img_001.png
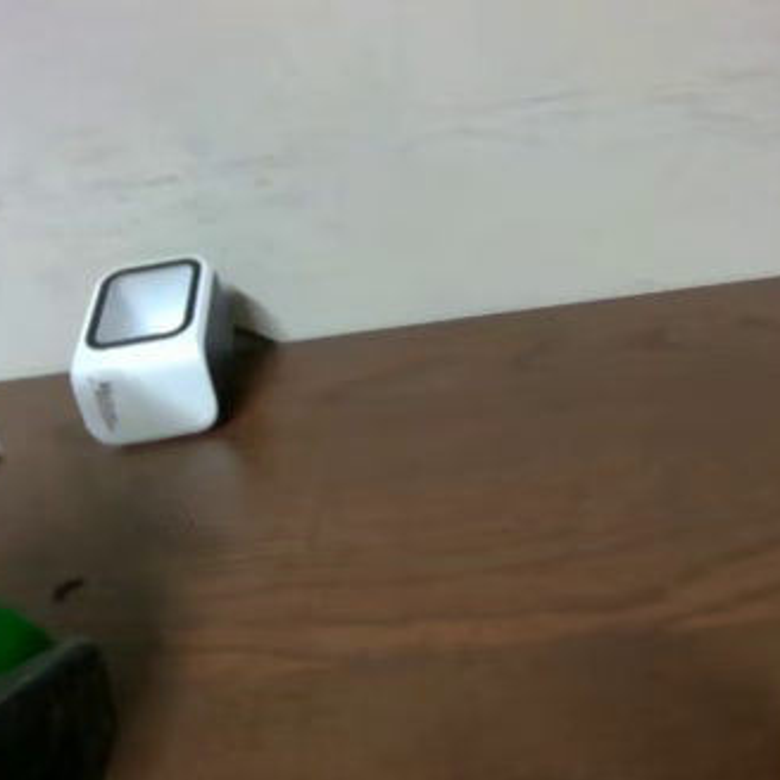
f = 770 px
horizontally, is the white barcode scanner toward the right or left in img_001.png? left
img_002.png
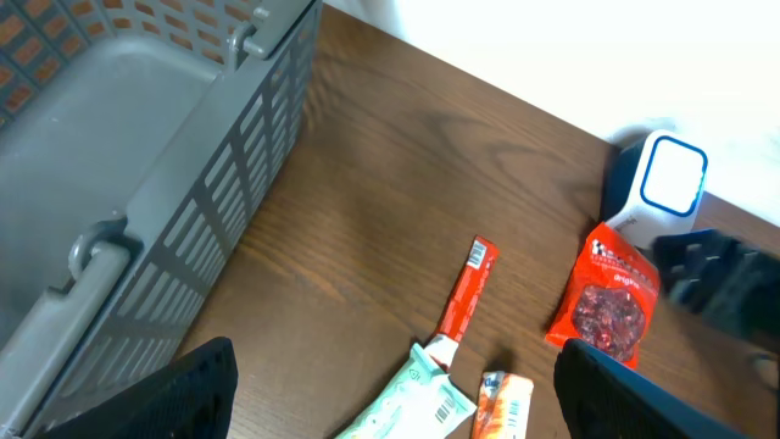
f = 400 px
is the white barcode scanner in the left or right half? right
